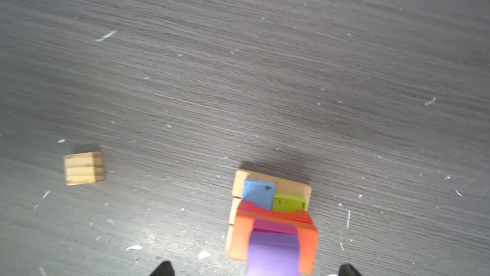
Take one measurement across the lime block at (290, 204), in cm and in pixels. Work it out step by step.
True size ≈ 2.9 cm
Edge pixels: (273, 201), (305, 207)
Size in the image = sqrt((305 - 273)^2 + (207 - 201)^2) = 33 px
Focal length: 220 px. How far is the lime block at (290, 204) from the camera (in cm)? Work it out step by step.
Depth = focal length * true size / size in the image = 220 * 2.9 / 33 = 19.3 cm
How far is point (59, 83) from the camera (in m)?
0.24
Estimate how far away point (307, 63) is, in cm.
22.9
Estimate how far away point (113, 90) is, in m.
0.24
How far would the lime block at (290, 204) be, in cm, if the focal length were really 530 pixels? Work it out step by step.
Depth = focal length * true size / size in the image = 530 * 2.9 / 33 = 46.6 cm
